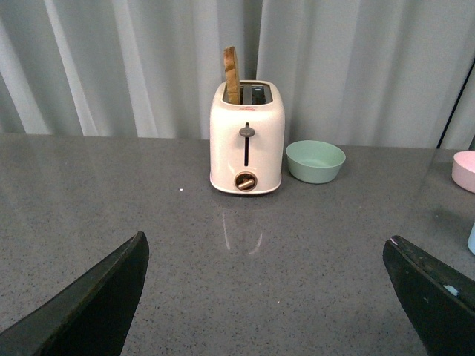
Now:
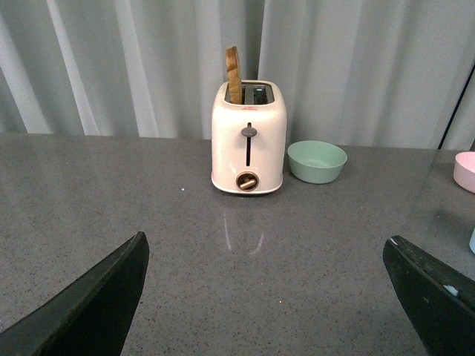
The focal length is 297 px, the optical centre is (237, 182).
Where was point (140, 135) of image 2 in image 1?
[139, 135]
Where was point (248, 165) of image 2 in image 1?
[246, 165]
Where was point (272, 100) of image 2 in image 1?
[270, 100]
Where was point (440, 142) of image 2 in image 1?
[439, 141]
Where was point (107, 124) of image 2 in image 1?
[105, 125]
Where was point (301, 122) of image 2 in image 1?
[300, 121]
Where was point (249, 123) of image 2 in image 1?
[247, 123]
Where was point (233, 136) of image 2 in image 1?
[231, 136]
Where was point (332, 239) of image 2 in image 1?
[330, 238]
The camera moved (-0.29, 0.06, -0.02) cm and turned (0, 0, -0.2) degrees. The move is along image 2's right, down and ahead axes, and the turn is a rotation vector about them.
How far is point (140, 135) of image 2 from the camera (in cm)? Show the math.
Match in image 1: (139, 135)
Lens distortion: small
With the camera's turn undone = (139, 135) rotated by (0, 0, 0.2) degrees = (139, 135)
Parallax in x = 139 - 140 = -1 px, too small to triangulate
Depth ≈ 79.5 cm
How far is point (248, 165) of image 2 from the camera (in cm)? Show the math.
Match in image 1: (246, 165)
Lens distortion: small
With the camera's turn undone = (246, 165) rotated by (0, 0, 0.2) degrees = (246, 165)
Parallax in x = 246 - 248 = -2 px, too small to triangulate
Depth ≈ 50.1 cm
